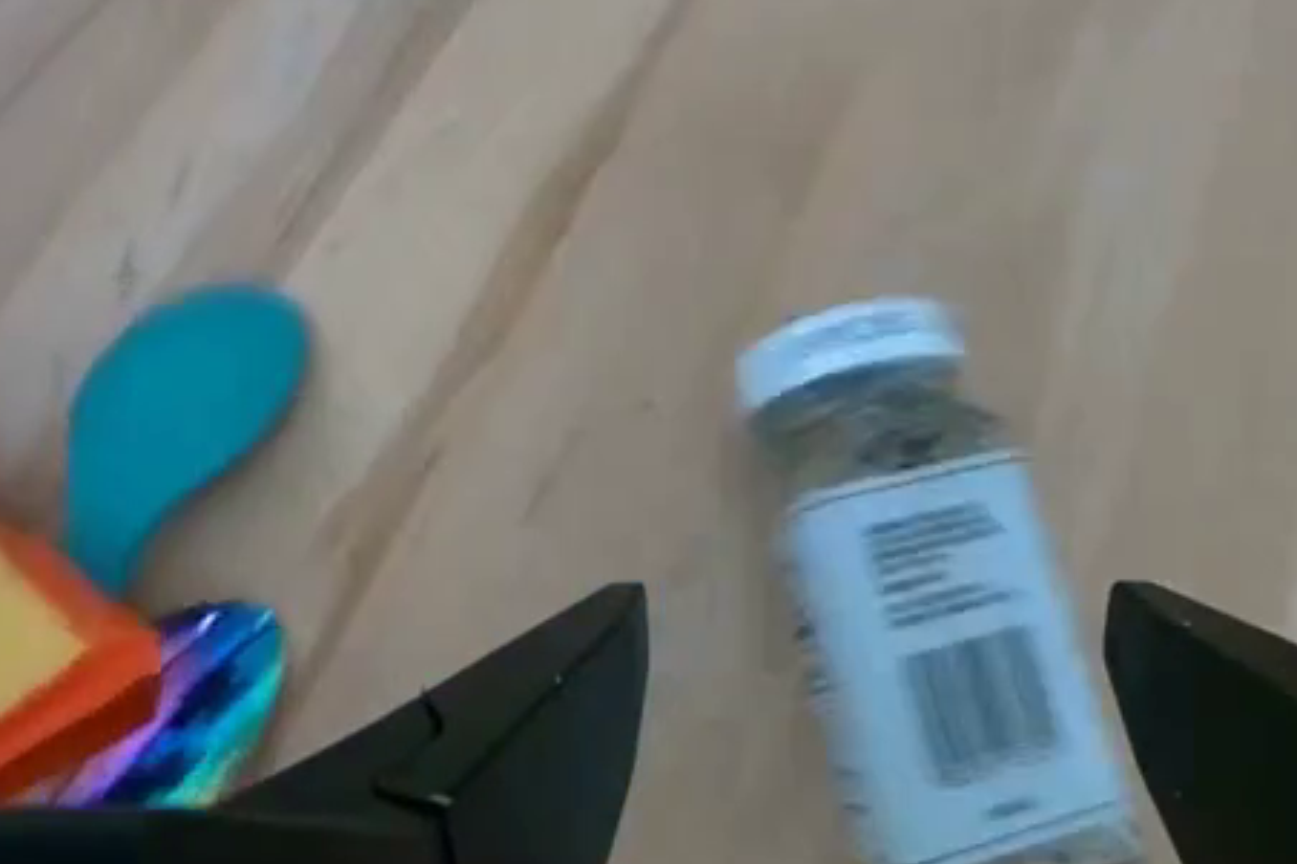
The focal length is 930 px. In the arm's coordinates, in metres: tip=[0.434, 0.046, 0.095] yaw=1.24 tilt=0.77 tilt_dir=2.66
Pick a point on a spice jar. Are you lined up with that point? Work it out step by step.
Spice jar: pixel (988, 810)
Where the gripper would land, going straight down: (804, 682)
Offset right in the image ~ 0.028 m
Offset up in the image ~ -0.020 m
Image right, in the arm's axes = (cos(yaw), sin(yaw)) = (cos(1.24), sin(1.24)) = (0.325, 0.946)
Image up, in the arm's axes = (-sin(yaw), cos(yaw)) = (-0.946, 0.325)
Move = offset right * image right + offset up * image up = 0.028 * (0.325, 0.946) + (-0.020) * (-0.946, 0.325) = (0.028, 0.020) m
Goal = tip + move = (0.434, 0.046) + (0.028, 0.020) = (0.462, 0.066) m
Length of the move = sqrt(0.028**2 + 0.020**2) = 0.034 m
Lined up (within 0.02 m)? 0.034 >= 0.02, so no
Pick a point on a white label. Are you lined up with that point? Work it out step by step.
White label: pixel (956, 701)
Where the gripper would land, going straight down: (804, 682)
Offset right in the image ~ 0.023 m
Offset up in the image ~ -0.004 m
Image right, in the arm's axes = (cos(yaw), sin(yaw)) = (cos(1.24), sin(1.24)) = (0.325, 0.946)
Image up, in the arm's axes = (-sin(yaw), cos(yaw)) = (-0.946, 0.325)
Move = offset right * image right + offset up * image up = 0.023 * (0.325, 0.946) + (-0.004) * (-0.946, 0.325) = (0.011, 0.020) m
Goal = tip + move = (0.434, 0.046) + (0.011, 0.020) = (0.445, 0.066) m
Length of the move = sqrt(0.011**2 + 0.020**2) = 0.023 m
Lined up (within 0.02 m)? 0.023 >= 0.02, so no
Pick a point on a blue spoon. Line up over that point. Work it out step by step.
Blue spoon: pixel (185, 397)
Where the gripper would land, going straight down: (804, 682)
Offset right in the image ~ -0.118 m
Offset up in the image ~ 0.054 m
Image right, in the arm's axes = (cos(yaw), sin(yaw)) = (cos(1.24), sin(1.24)) = (0.325, 0.946)
Image up, in the arm's axes = (-sin(yaw), cos(yaw)) = (-0.946, 0.325)
Move = offset right * image right + offset up * image up = -0.118 * (0.325, 0.946) + 0.054 * (-0.946, 0.325) = (-0.089, -0.094) m
Goal = tip + move = (0.434, 0.046) + (-0.089, -0.094) = (0.345, -0.048) m
Length of the move = sqrt((-0.089)**2 + (-0.094)**2) = 0.129 m
Lined up before the move (within 0.02 m)? 0.129 >= 0.02, so no
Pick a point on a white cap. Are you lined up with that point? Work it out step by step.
White cap: pixel (873, 334)
Where the gripper would land, going straight down: (804, 682)
Offset right in the image ~ 0.011 m
Offset up in the image ~ 0.061 m
Image right, in the arm's axes = (cos(yaw), sin(yaw)) = (cos(1.24), sin(1.24)) = (0.325, 0.946)
Image up, in the arm's axes = (-sin(yaw), cos(yaw)) = (-0.946, 0.325)
Move = offset right * image right + offset up * image up = 0.011 * (0.325, 0.946) + 0.061 * (-0.946, 0.325) = (-0.054, 0.030) m
Goal = tip + move = (0.434, 0.046) + (-0.054, 0.030) = (0.380, 0.076) m
Length of the move = sqrt((-0.054)**2 + 0.030**2) = 0.062 m
Lined up (within 0.02 m)? 0.062 >= 0.02, so no
